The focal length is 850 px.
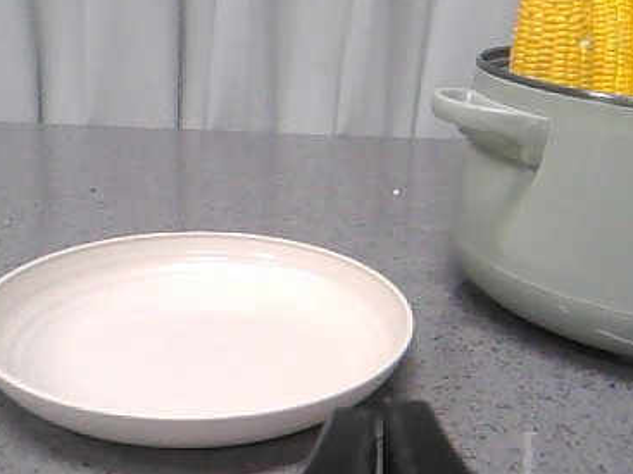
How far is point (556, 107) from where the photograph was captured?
39.8 cm

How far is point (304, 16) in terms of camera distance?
862 mm

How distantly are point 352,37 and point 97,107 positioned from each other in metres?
0.259

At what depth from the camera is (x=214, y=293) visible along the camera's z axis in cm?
45.7

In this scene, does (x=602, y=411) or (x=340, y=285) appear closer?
(x=602, y=411)

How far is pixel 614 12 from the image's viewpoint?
0.511 m

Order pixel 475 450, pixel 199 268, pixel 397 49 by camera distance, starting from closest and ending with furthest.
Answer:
pixel 475 450, pixel 199 268, pixel 397 49

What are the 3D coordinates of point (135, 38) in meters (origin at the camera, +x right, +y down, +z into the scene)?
(-0.173, -0.190, 0.835)

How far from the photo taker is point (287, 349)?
407 mm

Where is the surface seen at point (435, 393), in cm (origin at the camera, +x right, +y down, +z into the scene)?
(5.4, 7.2, 38.7)

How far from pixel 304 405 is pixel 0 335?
0.149m

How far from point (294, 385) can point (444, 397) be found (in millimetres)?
70

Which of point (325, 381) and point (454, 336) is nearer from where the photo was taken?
point (325, 381)

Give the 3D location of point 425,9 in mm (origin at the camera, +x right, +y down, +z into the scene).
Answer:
(111, -233, 870)

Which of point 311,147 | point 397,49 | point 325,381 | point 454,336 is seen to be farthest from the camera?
point 397,49

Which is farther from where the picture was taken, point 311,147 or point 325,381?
point 311,147

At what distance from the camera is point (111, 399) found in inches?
14.14

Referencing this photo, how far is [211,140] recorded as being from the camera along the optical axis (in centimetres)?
82.9

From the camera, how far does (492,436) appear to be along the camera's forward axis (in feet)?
1.171

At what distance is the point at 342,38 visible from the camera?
86.3 centimetres

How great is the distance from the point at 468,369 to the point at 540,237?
7.4 centimetres

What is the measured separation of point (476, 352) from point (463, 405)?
0.055 meters

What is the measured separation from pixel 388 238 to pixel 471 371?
190mm
